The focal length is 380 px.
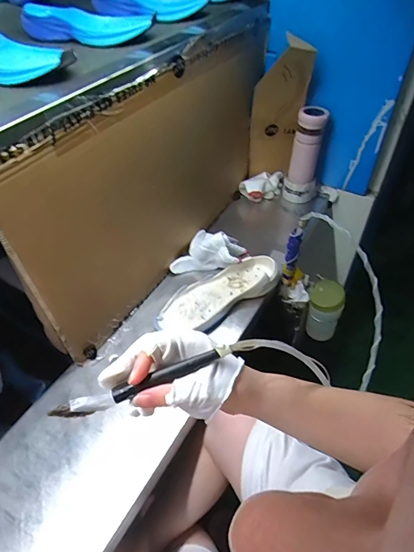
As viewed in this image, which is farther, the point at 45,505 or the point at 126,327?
the point at 126,327

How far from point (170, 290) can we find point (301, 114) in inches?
20.70

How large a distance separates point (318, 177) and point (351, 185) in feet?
0.30

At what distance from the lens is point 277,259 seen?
2.915ft

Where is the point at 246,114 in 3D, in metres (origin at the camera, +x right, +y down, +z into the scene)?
(0.100, -0.404, 0.946)

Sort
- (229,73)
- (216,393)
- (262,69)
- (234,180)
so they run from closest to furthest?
1. (216,393)
2. (229,73)
3. (262,69)
4. (234,180)

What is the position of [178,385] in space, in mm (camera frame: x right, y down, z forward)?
(-25, 96, 330)

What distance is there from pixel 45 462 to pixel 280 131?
87.4 cm

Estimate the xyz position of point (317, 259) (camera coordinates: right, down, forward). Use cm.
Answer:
(34.0, -5.2, 115.9)

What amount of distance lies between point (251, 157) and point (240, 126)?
0.408ft

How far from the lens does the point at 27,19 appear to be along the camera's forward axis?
2.180ft

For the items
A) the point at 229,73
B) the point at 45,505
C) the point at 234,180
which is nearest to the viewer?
the point at 45,505

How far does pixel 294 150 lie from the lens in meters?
0.99

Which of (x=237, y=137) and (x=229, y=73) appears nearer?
(x=229, y=73)

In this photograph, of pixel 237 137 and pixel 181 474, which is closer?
pixel 181 474

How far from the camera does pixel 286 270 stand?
31.62 inches

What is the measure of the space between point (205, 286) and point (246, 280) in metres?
0.09

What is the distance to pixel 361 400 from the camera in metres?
0.38

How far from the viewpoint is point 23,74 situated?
0.51 m

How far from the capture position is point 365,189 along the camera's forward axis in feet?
3.36

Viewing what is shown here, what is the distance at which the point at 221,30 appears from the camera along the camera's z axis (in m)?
0.70

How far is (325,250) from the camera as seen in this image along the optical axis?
111.8 cm

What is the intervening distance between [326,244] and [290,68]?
47.9 centimetres
